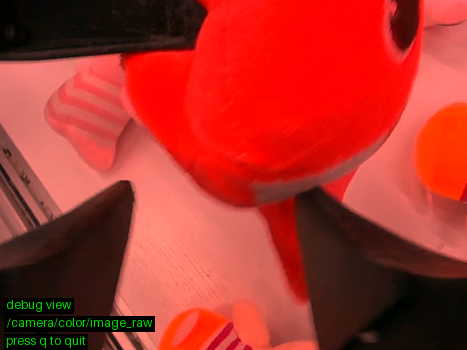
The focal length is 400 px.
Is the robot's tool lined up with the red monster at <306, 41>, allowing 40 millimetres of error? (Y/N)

N

